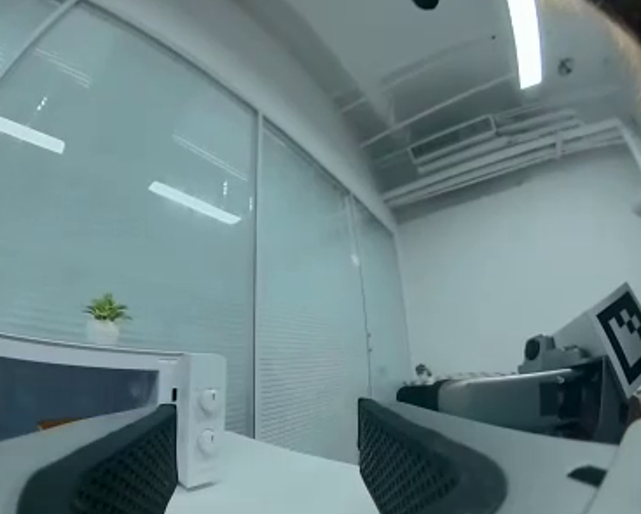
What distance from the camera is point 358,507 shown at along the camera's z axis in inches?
12.78

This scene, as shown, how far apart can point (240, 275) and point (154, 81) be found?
0.884m

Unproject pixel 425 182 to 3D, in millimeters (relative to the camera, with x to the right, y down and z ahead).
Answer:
(1156, -809, 2869)

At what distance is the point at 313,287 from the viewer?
1.404 meters

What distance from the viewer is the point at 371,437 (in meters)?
0.080

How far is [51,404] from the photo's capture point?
1.106 feet

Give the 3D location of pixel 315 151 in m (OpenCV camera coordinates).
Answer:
(-0.021, -0.761, 1.861)

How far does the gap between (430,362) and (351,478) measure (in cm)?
248.4

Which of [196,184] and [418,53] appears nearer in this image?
[196,184]

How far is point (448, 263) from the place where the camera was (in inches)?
113.58

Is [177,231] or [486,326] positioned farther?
[486,326]

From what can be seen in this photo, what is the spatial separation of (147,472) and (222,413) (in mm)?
438

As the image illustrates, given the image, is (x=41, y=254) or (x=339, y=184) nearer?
(x=41, y=254)

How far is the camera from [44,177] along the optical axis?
1.487 feet

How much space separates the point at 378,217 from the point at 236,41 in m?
1.979

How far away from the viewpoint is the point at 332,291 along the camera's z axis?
5.168 ft

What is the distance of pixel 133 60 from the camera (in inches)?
30.16

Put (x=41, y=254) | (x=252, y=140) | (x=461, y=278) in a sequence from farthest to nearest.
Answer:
(x=461, y=278) → (x=252, y=140) → (x=41, y=254)

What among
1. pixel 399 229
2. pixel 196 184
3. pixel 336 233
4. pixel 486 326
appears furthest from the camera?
pixel 399 229

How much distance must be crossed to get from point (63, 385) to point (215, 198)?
811mm

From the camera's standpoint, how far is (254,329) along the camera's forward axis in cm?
97.5

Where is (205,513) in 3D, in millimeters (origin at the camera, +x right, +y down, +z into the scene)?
(-151, 381, 265)

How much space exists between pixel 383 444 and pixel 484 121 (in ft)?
10.343
